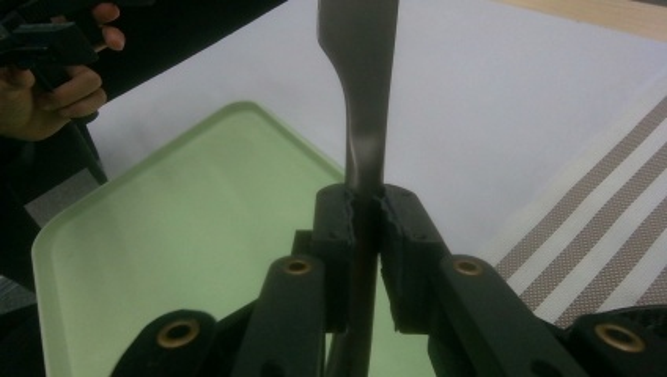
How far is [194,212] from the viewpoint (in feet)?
1.053

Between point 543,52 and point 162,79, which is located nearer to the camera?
point 543,52

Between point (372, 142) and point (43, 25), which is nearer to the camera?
point (372, 142)

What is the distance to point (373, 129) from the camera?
0.078 m

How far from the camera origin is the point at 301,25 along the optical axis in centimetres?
49.5

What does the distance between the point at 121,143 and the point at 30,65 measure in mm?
215

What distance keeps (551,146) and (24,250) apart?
0.593 m

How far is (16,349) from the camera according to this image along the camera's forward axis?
0.299 m

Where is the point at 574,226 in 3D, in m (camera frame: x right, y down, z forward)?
(0.167, 0.027, 0.235)

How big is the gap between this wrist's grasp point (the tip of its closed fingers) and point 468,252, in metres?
0.160

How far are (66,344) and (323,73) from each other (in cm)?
36.0

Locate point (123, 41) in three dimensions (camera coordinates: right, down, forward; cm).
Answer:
(-18.1, -12.7, 29.3)

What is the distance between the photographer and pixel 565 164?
26.6 centimetres

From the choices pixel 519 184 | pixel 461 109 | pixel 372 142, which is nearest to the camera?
pixel 372 142

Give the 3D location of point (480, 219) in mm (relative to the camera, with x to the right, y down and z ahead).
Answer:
(110, 23, 255)

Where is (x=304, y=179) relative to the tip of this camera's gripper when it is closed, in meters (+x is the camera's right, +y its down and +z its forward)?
(-0.035, -0.014, 0.200)

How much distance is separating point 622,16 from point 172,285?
0.525m

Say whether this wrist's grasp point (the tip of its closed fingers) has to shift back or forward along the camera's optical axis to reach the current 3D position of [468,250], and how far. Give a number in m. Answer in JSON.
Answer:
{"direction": "forward", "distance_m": 0.129}

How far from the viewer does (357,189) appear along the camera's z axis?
0.083m

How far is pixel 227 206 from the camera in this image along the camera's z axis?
315 millimetres

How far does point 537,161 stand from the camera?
0.274 meters

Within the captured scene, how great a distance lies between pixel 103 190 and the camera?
14.22 inches

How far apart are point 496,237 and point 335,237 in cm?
21.0

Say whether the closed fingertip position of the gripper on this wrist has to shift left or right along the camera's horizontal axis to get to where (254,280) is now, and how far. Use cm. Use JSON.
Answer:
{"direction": "left", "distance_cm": 7.0}

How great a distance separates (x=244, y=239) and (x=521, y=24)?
38.1 centimetres

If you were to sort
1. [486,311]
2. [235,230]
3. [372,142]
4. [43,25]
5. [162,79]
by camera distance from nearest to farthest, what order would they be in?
[486,311], [372,142], [43,25], [235,230], [162,79]

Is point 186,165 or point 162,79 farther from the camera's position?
point 162,79
